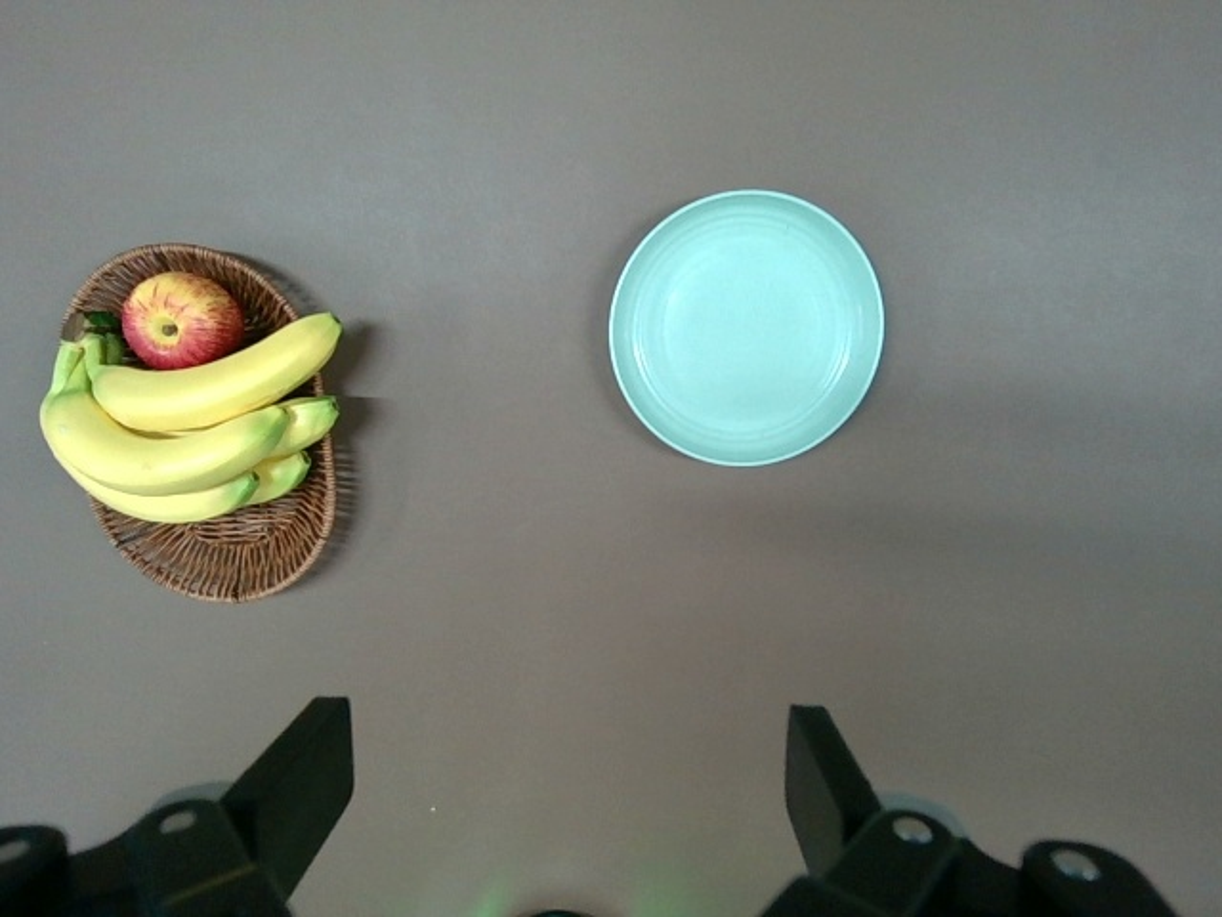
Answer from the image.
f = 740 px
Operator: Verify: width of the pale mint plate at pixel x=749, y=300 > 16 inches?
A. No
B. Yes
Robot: A
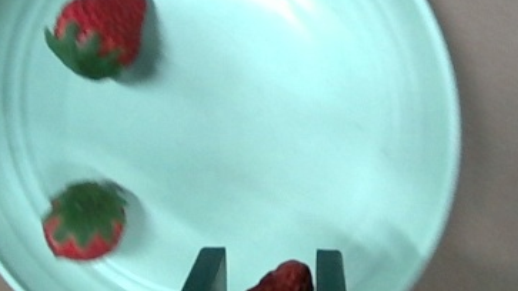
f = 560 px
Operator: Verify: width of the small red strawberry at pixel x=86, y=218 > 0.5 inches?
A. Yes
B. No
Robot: A
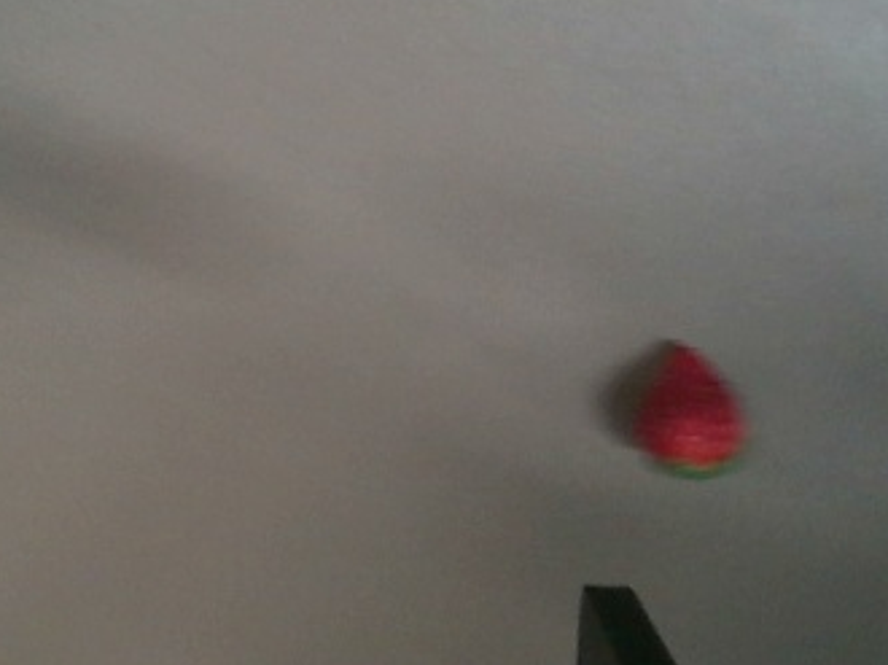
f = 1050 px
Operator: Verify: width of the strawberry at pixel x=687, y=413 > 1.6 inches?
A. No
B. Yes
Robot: A
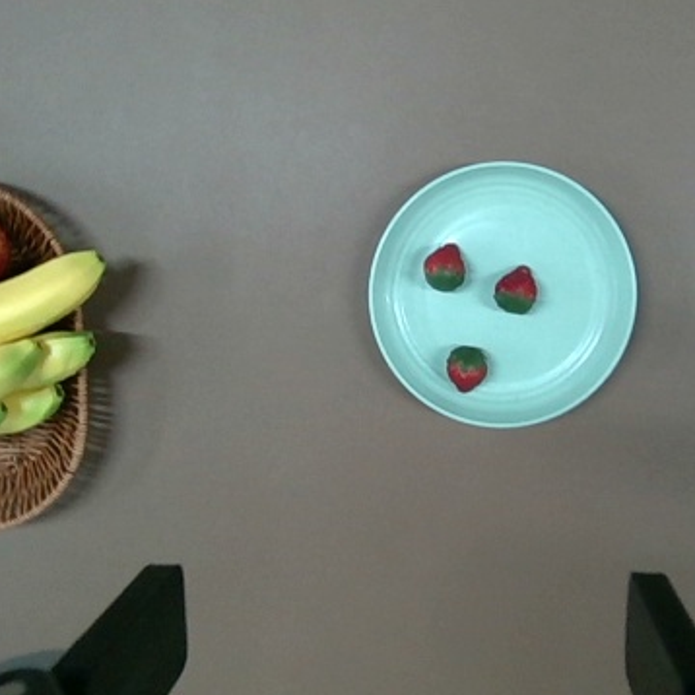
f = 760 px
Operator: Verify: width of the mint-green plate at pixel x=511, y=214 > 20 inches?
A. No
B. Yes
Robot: A
